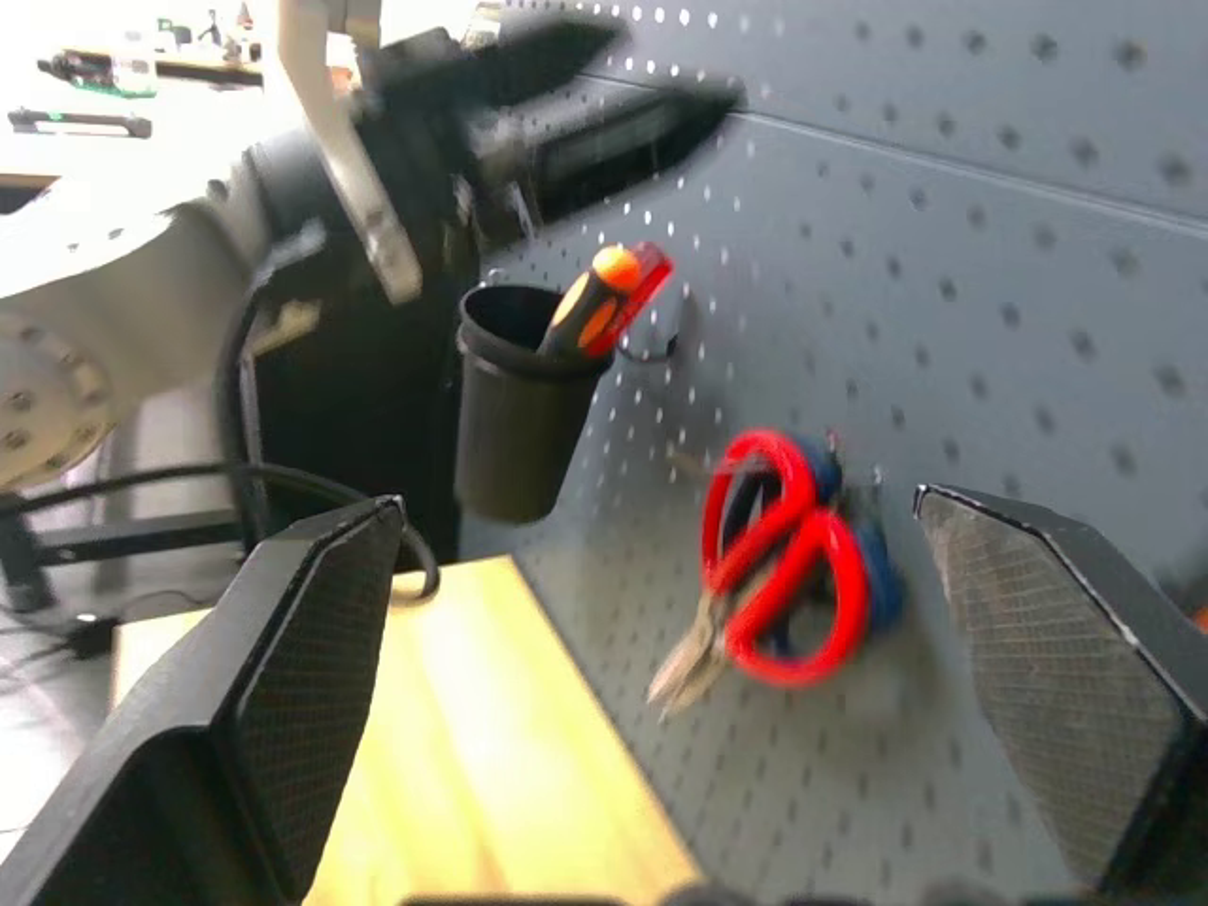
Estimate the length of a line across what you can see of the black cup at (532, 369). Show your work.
Real span ≈ 13.4 cm
Edges: (531, 520), (534, 288)
Apparent span = √((534 - 531)² + (520 - 288)²) = 232 px
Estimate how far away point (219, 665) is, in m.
0.065
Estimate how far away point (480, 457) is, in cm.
39.8
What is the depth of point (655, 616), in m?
0.439
